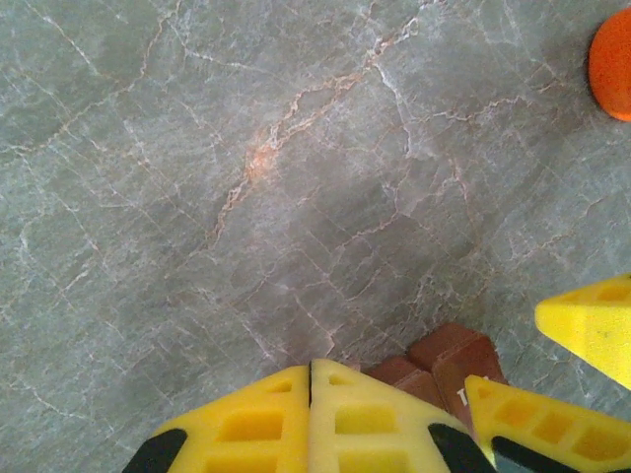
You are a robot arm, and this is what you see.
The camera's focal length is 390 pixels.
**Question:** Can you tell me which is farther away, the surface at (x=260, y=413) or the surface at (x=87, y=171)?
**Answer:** My answer is the surface at (x=87, y=171).

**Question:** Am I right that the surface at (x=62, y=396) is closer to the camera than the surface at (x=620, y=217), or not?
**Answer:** Yep.

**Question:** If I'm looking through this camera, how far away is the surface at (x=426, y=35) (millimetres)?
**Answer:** The surface at (x=426, y=35) sits about 160 mm away.

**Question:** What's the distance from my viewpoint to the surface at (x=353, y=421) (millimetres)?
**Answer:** 68 mm, roughly.

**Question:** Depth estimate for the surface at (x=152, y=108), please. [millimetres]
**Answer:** Close to 131 mm.

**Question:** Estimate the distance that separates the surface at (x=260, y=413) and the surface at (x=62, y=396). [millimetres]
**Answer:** roughly 96 mm

